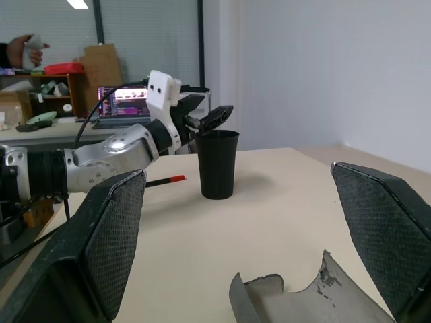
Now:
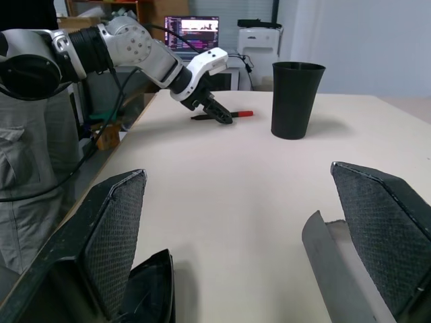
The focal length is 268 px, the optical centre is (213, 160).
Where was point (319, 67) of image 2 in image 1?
[234, 134]
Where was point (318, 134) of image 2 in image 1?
[244, 191]
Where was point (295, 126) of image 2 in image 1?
[223, 187]
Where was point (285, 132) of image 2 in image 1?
[214, 193]
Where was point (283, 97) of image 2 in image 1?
[207, 164]
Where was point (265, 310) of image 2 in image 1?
out of view
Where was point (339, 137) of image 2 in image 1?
[263, 192]
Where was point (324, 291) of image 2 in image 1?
out of view
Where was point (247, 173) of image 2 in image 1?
[180, 240]
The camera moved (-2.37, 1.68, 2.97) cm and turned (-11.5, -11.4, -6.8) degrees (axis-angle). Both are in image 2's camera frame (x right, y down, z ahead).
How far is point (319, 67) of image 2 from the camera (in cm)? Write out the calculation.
In image 1: (234, 134)
Lens distortion: small
With the camera's turn undone = (234, 134) rotated by (11.5, 11.4, 6.8) degrees = (298, 82)
Disparity in x = 298 - 319 = -21 px
Pixels from centre = 298 - 213 = 85 px
Depth = (focal length * move right - pixels from centre * move ahead) / disparity = (268 * (-2.37) - 85 * 2.97) / (-21) = (-635.16 - 252.45) / (-21) = -887.61 / (-21) = 42.3 cm
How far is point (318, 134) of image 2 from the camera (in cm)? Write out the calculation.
In image 1: (244, 191)
Lens distortion: small
With the camera's turn undone = (244, 191) rotated by (11.5, 11.4, 6.8) degrees = (299, 144)
Disparity in x = 299 - 318 = -19 px
Pixels from centre = 299 - 213 = 86 px
Depth = (focal length * move right - pixels from centre * move ahead) / disparity = (268 * (-2.37) - 86 * 2.97) / (-19) = (-635.16 - 255.42) / (-19) = -890.58 / (-19) = 46.9 cm
